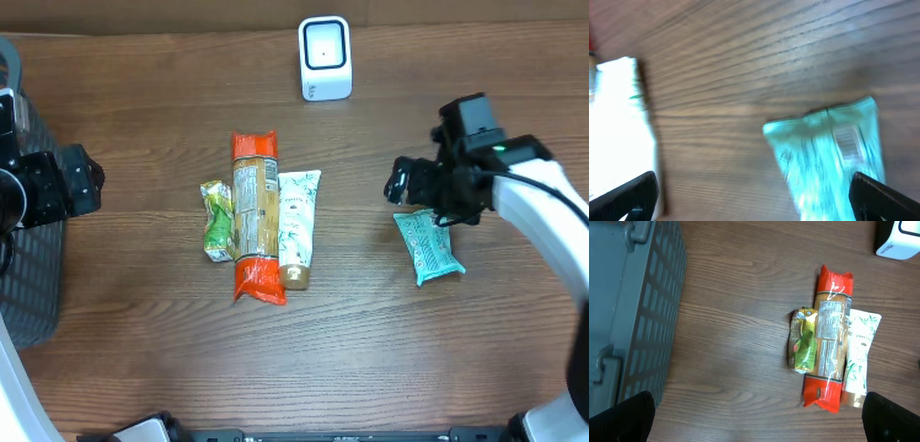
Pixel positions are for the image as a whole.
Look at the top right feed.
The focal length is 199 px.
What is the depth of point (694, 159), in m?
0.221
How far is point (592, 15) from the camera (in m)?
0.229
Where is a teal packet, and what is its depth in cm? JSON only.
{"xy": [829, 159], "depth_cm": 15.3}
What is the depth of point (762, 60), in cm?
16.8
